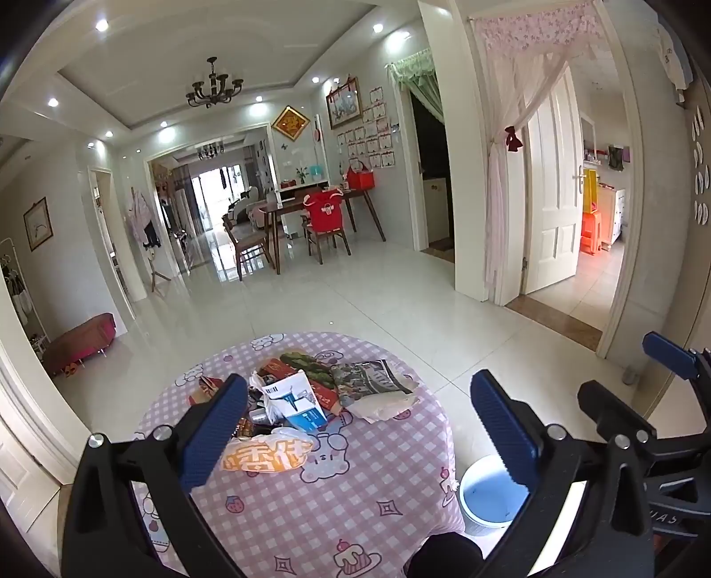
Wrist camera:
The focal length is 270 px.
camera to the spot at column 143, row 373 longer than camera to the spot at column 369, row 214?
A: No
B: Yes
A
How far back from the lens is the spot at column 316, row 104?
A: 6.2 ft
B: 12.2 ft
C: 23.7 ft
B
Which object lies further away from the lens, the spot at column 138, row 307 or the spot at column 277, row 104?
A: the spot at column 138, row 307
B: the spot at column 277, row 104
B
What's the range from the camera to the spot at column 381, row 412?
A: 1.2 ft
B: 0.5 ft
A
I need to know if the spot at column 268, row 242 is closer than 5 ft to the camera.
A: Yes
B: No
B
